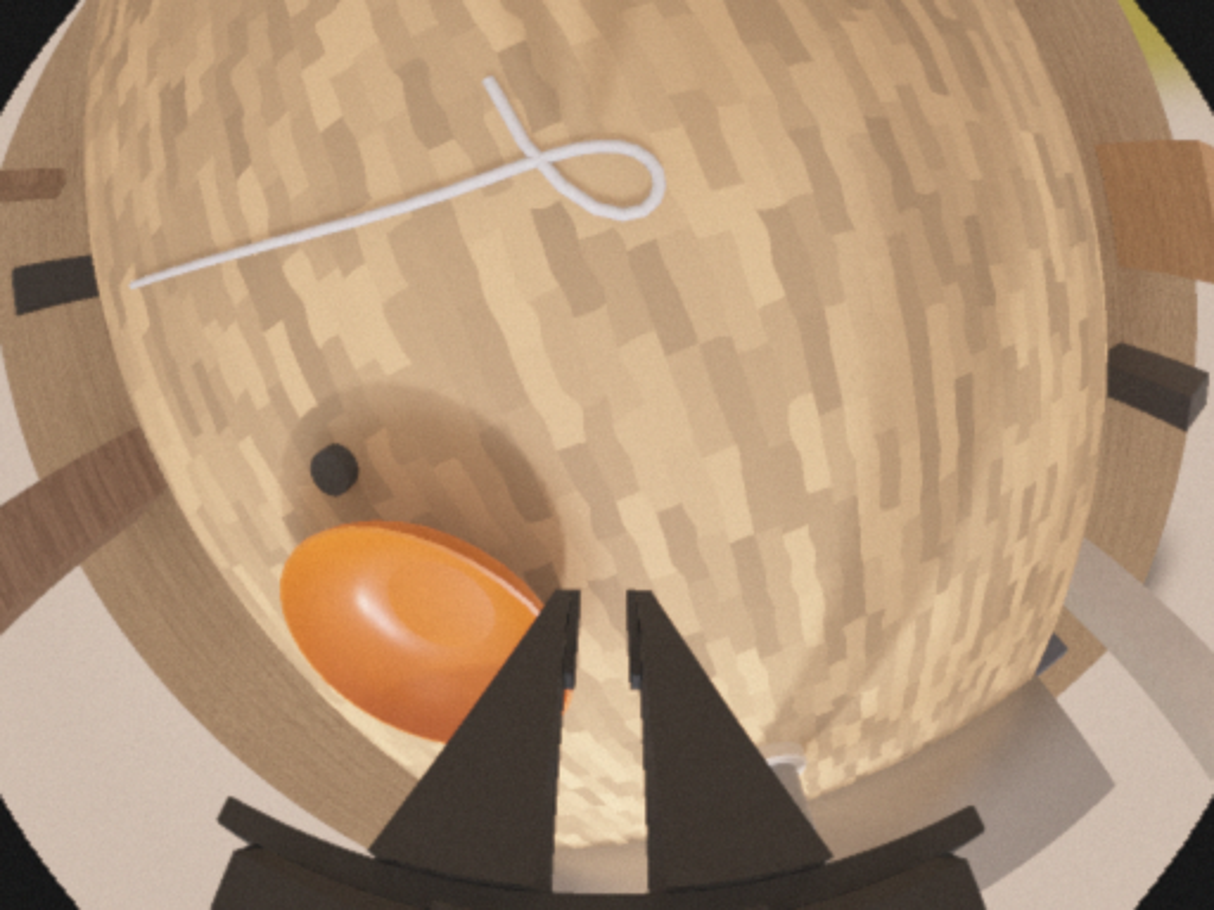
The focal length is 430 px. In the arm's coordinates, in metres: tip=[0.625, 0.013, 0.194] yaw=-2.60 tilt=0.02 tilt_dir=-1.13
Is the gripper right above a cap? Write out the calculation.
Cap: pixel (335, 470)
Where the gripper would land: (605, 425)
Offset right in the picture ~ -0.161 m
Offset up in the picture ~ -0.023 m
Picture right, in the arm's axes = (cos(yaw), sin(yaw)) = (cos(-2.60), sin(-2.60)) = (-0.857, -0.516)
Picture up, in the arm's axes = (-sin(yaw), cos(yaw)) = (0.516, -0.857)
Move = offset right * picture right + offset up * picture up = -0.161 * (-0.857, -0.516) + (-0.023) * (0.516, -0.857) = (0.126, 0.103) m
Goal = tip + move = (0.625, 0.013) + (0.126, 0.103) = (0.751, 0.116) m
Distance to move = sqrt(0.126**2 + 0.103**2) = 0.163 m
Lined up (within 0.02 m)? 0.163 >= 0.02, so no
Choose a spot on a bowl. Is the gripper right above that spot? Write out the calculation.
Bowl: pixel (404, 622)
Where the gripper would land: (605, 425)
Offset right in the picture ~ -0.146 m
Offset up in the picture ~ -0.150 m
Picture right, in the arm's axes = (cos(yaw), sin(yaw)) = (cos(-2.60), sin(-2.60)) = (-0.857, -0.516)
Picture up, in the arm's axes = (-sin(yaw), cos(yaw)) = (0.516, -0.857)
Move = offset right * picture right + offset up * picture up = -0.146 * (-0.857, -0.516) + (-0.150) * (0.516, -0.857) = (0.048, 0.204) m
Goal = tip + move = (0.625, 0.013) + (0.048, 0.204) = (0.673, 0.217) m
Distance to move = sqrt(0.048**2 + 0.204**2) = 0.210 m
Lined up (within 0.02 m)? 0.210 >= 0.02, so no
